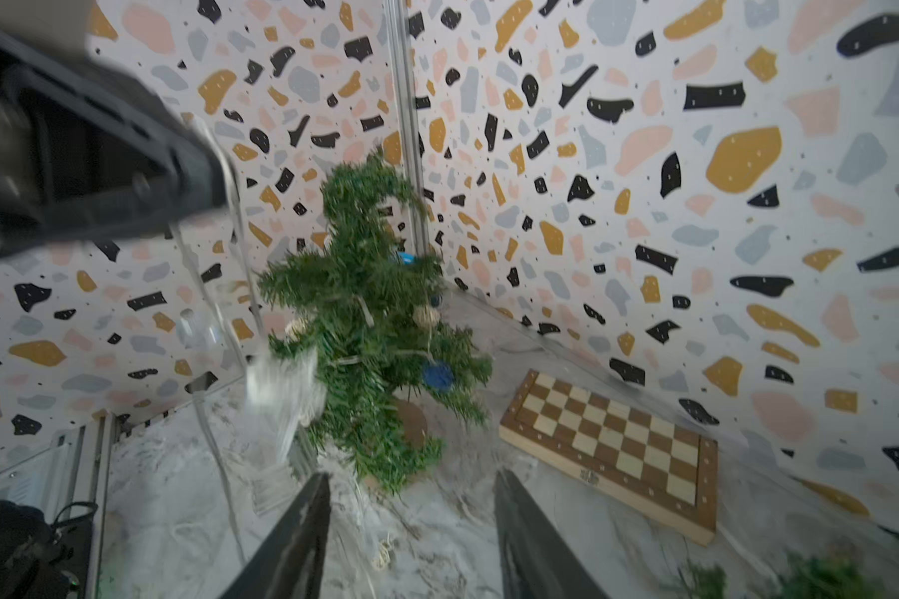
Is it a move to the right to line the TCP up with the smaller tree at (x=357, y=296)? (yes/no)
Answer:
No.
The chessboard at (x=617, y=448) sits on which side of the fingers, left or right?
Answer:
right
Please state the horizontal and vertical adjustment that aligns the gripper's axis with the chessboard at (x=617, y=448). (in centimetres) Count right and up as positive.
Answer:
(26.0, -26.5)
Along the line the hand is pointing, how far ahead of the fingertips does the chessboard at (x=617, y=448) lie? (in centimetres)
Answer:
24.4
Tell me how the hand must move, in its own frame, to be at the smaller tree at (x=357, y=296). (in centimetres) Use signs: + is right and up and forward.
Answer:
(-4.8, -3.7, 18.9)
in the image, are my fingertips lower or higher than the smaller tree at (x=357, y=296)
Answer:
Lower.
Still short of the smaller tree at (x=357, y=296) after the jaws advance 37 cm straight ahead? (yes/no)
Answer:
No.
